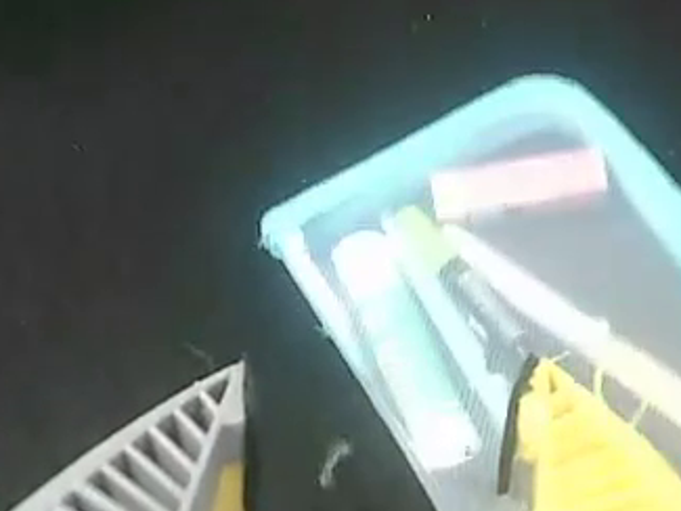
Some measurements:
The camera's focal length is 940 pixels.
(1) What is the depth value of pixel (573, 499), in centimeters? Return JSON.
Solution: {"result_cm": 10}
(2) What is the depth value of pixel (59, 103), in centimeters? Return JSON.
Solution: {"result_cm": 36}
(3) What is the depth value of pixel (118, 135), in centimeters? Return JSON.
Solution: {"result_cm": 35}
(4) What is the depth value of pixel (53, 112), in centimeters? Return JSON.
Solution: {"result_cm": 36}
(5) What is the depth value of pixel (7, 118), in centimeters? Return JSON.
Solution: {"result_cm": 36}
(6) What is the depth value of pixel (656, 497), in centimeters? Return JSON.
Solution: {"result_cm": 10}
